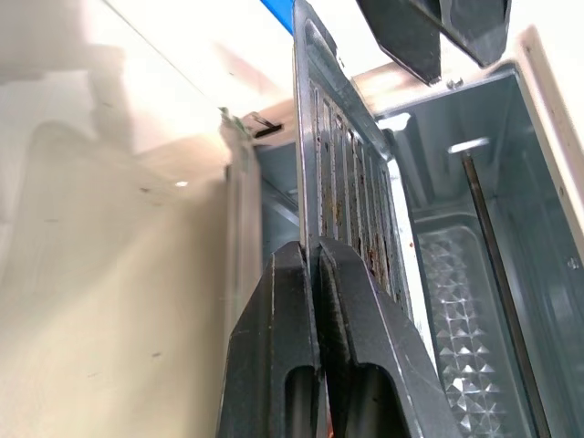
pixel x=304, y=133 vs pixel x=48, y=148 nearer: pixel x=304, y=133
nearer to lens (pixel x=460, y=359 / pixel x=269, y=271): pixel x=269, y=271
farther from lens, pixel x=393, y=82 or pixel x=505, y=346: pixel x=505, y=346
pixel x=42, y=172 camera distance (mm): 171
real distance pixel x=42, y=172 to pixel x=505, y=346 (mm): 309
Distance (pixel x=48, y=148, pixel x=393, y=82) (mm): 185
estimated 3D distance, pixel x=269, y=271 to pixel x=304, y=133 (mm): 42
